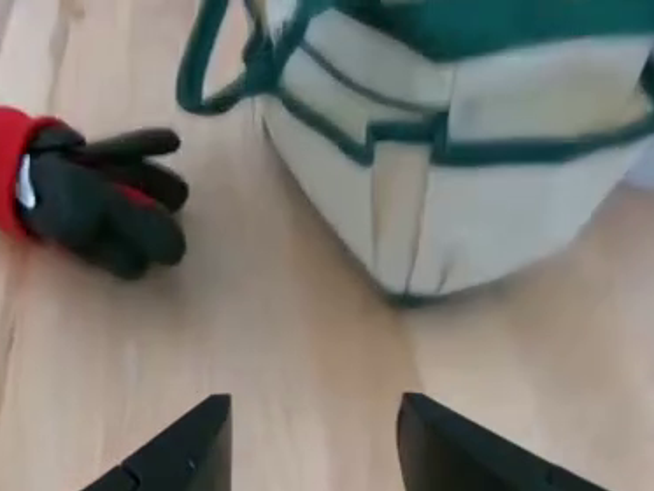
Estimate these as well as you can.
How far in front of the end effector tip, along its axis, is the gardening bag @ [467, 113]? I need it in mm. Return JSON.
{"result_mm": 99}

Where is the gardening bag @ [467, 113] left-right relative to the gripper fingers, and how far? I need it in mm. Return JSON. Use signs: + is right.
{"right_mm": 58}

